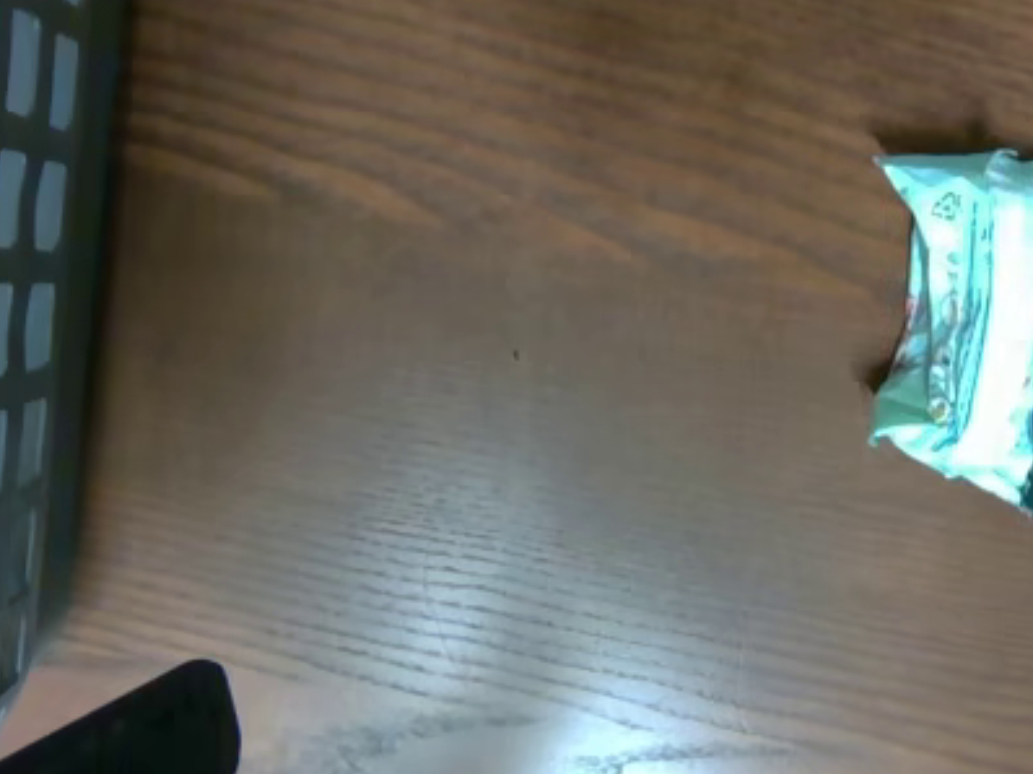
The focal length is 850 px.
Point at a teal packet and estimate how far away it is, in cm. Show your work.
Pixel: (1003, 209)
Edges: (975, 482), (993, 155)
Apparent span = √((993 − 975)² + (482 − 155)²) = 327 px
Physical span ≈ 11.4 cm
Depth = focal length × physical span / apparent span = 850 × 11.4 / 327 = 29.6 cm
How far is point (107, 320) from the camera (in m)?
0.30
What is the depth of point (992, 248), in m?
0.28
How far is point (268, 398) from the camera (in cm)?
31.2
